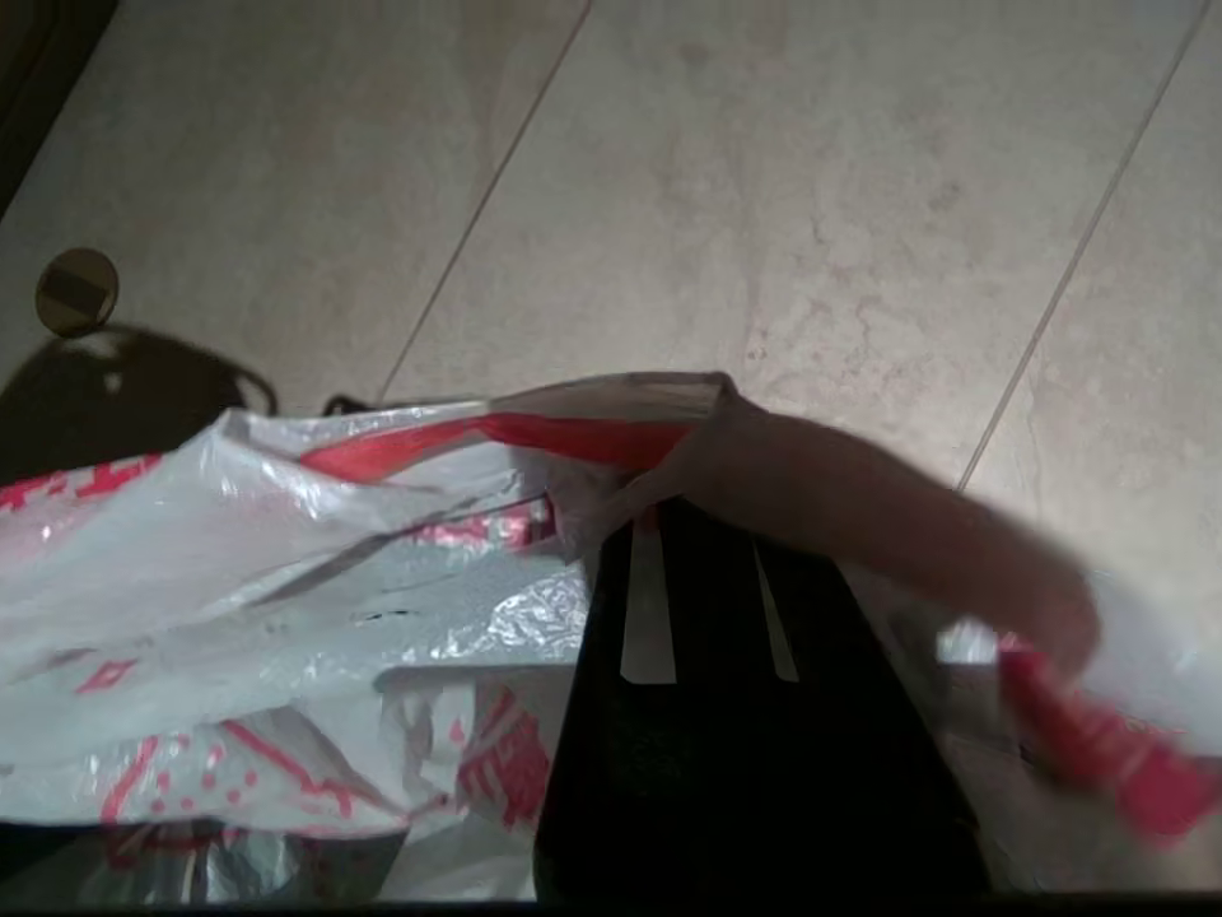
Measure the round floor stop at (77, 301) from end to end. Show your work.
Actual size ~ 5.9 cm
Edge pixels: (77, 247), (77, 338)
Apparent size = 338 - 247 = 91 px
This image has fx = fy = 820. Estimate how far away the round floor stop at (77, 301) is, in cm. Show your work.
Distance from the camera = focal length * actual size / apparent size = 820 * 5.9 / 91 = 53.2 cm
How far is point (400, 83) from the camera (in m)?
0.489
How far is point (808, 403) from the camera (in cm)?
42.9
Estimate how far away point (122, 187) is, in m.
0.518
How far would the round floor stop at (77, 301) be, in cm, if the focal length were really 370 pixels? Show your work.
Distance from the camera = focal length * actual size / apparent size = 370 * 5.9 / 91 = 24.0 cm
